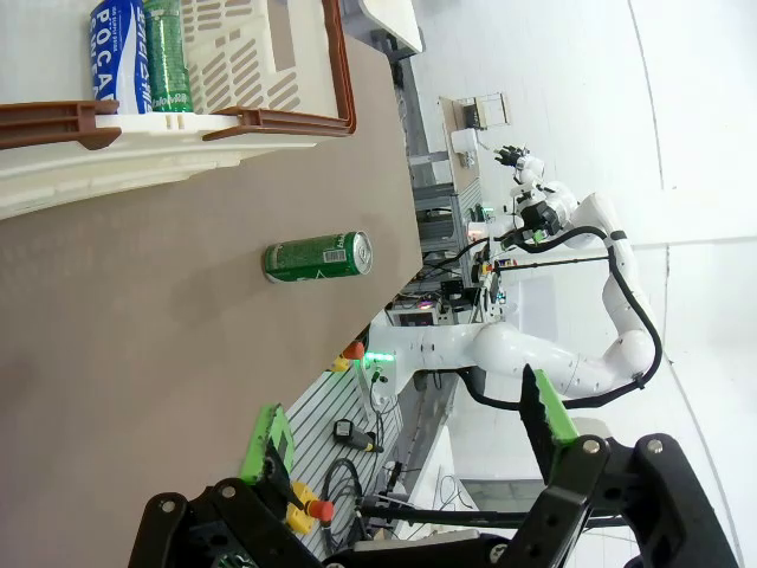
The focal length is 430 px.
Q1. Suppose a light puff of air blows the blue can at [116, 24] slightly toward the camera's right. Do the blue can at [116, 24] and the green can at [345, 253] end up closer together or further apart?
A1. closer together

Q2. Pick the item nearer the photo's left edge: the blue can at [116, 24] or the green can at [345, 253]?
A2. the blue can

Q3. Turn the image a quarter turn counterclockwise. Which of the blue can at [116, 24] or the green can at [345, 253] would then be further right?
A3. the green can

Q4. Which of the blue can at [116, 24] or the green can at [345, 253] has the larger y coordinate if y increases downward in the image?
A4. the green can

